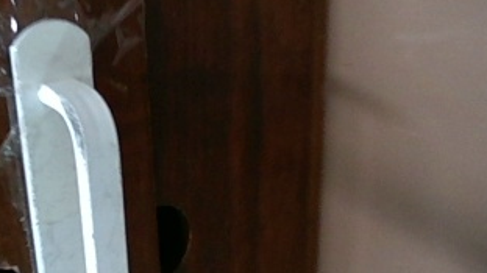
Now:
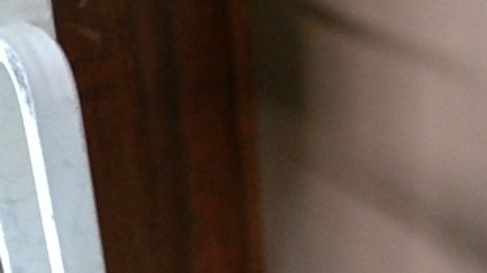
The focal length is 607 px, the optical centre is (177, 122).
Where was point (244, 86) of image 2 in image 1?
[315, 162]
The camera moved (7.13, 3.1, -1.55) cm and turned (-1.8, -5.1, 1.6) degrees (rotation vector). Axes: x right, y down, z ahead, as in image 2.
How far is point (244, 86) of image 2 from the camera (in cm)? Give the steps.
Match in image 1: (315, 162)
Lens distortion: small
Corrected for the turn = (315, 162) rotated by (1.8, 5.1, -1.6) degrees = (374, 139)
Parallax in x = 374 - 244 = 130 px
Pixels from centre = 374 - 177 = 197 px
Depth = (focal length · move right - pixels from centre · move ahead) / parallax = (607 · 7.13 - 197 · (-1.55)) / 130 = (4327.91 - (-305.35)) / 130 = 4633.26 / 130 = 35.6 cm
